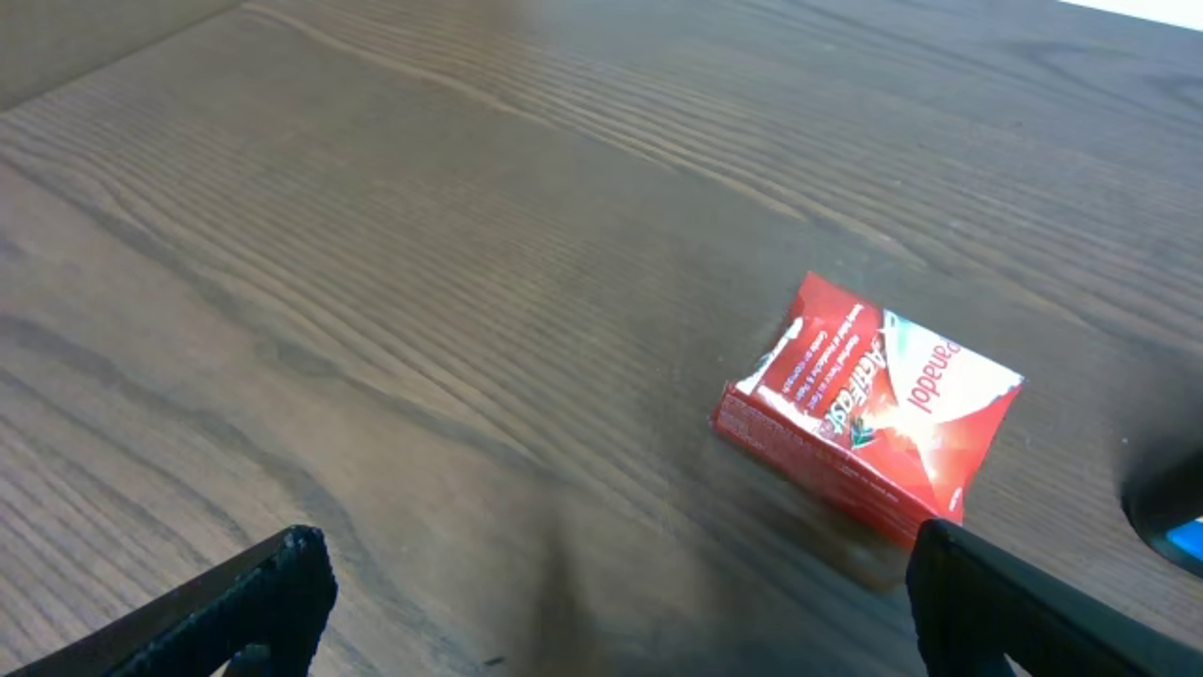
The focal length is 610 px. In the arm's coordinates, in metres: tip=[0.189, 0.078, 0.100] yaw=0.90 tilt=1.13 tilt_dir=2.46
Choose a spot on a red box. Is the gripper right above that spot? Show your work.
Red box: at (867, 407)
Going straight down, the gripper lands: below the image
Error right in the image ~ 0.090 m
Error up in the image ~ 0.075 m
Image right, in the arm's axes = (cos(yaw), sin(yaw)) = (cos(0.90), sin(0.90)) = (0.622, 0.783)
Image up, in the arm's axes = (-sin(yaw), cos(yaw)) = (-0.783, 0.622)
Move = error right * image right + error up * image up = 0.090 * (0.622, 0.783) + 0.075 * (-0.783, 0.622) = (-0.003, 0.117) m
Goal = tip + move = (0.189, 0.078) + (-0.003, 0.117) = (0.186, 0.195) m
Distance to move = sqrt((-0.003)**2 + 0.117**2) = 0.117 m
Lined up (within 0.02 m)? 0.117 >= 0.02, so no
